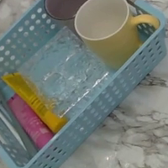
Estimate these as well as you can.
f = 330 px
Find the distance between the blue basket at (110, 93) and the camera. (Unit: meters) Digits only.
0.46
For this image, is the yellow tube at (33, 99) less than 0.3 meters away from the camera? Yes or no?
No.
